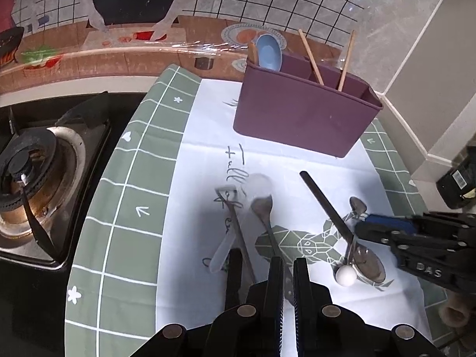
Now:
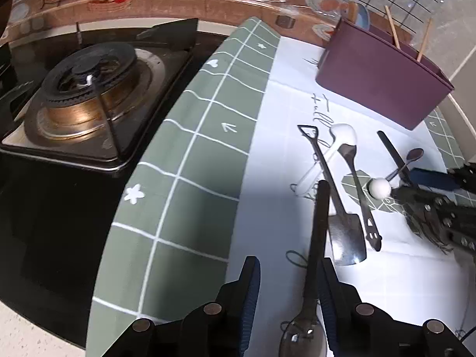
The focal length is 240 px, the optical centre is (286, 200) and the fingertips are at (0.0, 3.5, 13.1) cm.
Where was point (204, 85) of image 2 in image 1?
[118, 167]
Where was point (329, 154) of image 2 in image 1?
[242, 215]
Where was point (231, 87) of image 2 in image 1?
[142, 163]
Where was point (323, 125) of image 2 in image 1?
[237, 183]
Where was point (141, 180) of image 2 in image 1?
[76, 282]
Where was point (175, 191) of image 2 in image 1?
[103, 287]
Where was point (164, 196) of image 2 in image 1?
[96, 292]
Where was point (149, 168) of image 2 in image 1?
[80, 269]
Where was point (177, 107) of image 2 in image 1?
[95, 200]
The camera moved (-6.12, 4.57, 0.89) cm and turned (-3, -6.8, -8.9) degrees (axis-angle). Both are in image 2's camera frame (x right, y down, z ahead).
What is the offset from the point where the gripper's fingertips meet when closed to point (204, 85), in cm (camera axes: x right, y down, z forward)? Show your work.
Same point in image 1: (118, 167)
Lens distortion: too large to triangulate
Estimated depth ≈ 21.3 cm
Right of the camera ≈ -8.4 cm
Down from the camera ≈ -11.7 cm
Offset = (right, down, depth) - fingertips = (-8.4, -11.7, 21.3) - (0.0, 3.5, 13.1) = (-8.4, -15.2, 8.2) cm
Between the fingers? no
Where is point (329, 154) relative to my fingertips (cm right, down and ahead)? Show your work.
Same point in image 1: (242, 215)
Lens distortion: small
Corrected for the turn = (242, 215) rotated by (3, 6.8, 8.9) degrees = (270, 198)
Parallax in x = 270 - 329 = -59 px
Pixels from centre = 270 - 286 = -16 px
Depth = (focal length · move right - pixels from centre · move ahead) / parallax = (240 · (-6.12) - (-16) · 0.89) / (-59) = (-1468.8 - (-14.24)) / (-59) = -1454.56 / (-59) = 24.7 cm
Right of the camera ≈ 4.5 cm
Down from the camera ≈ -4.9 cm
Offset = (right, down, depth) - fingertips = (4.5, -4.9, 24.7) - (0.0, 3.5, 13.1) = (4.5, -8.4, 11.6) cm
Between the fingers? no
